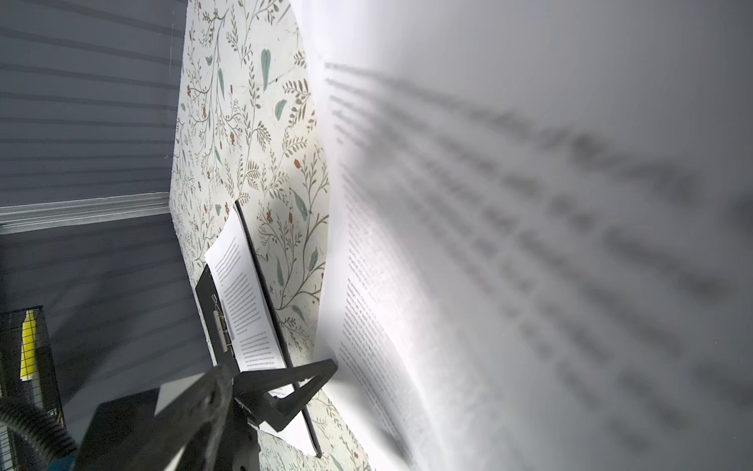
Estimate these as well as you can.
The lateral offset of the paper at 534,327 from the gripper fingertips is 0.07m to the right.
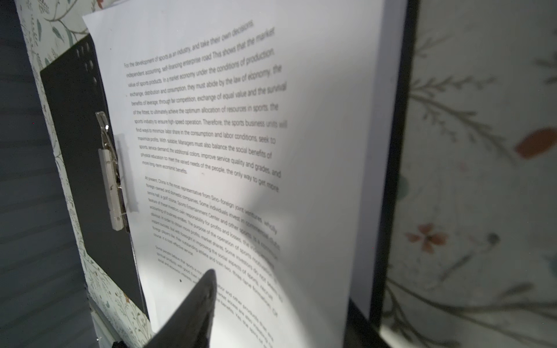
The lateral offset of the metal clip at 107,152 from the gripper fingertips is 0.13m to the left.
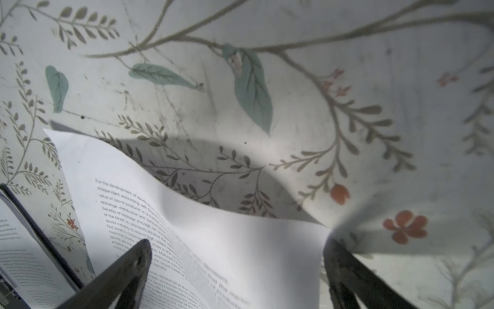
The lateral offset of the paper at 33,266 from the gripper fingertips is 0.29m to the left.
